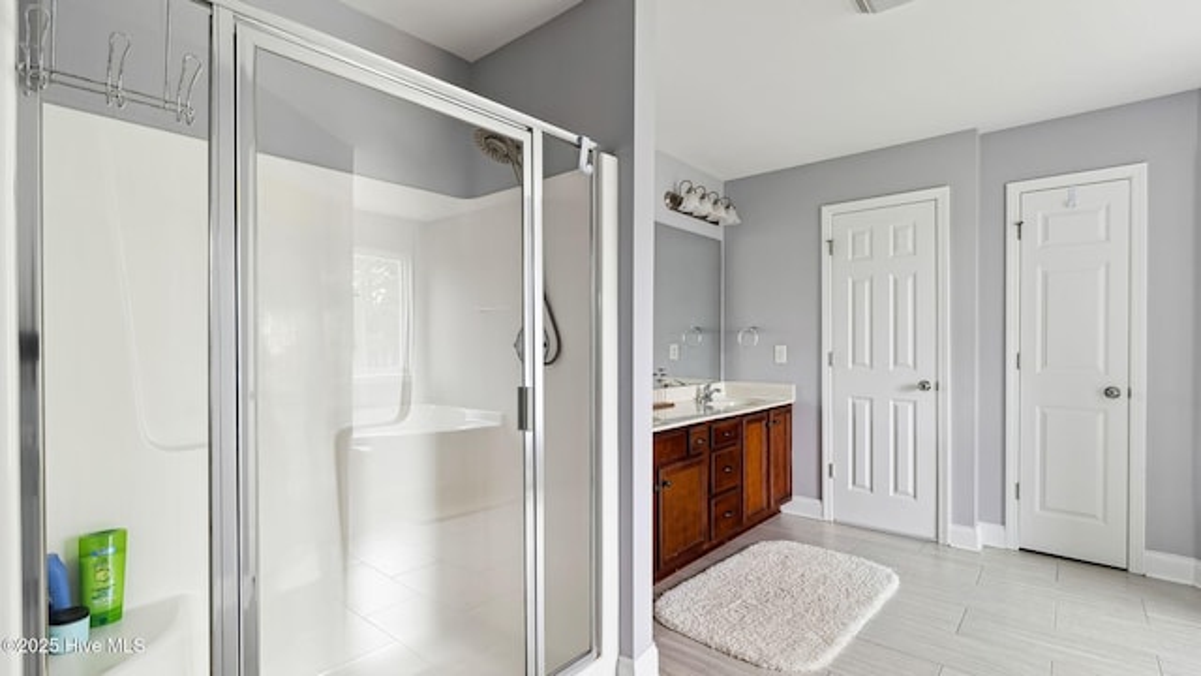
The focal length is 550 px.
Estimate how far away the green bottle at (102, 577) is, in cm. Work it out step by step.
Edge pixels: (102, 530), (102, 626)
Actual size ≈ 22.3 cm
Size in pixels = 626 − 530 = 96 px
Distance = focal length × actual size ÷ size in pixels = 550 × 22.3 ÷ 96 = 127.8 cm
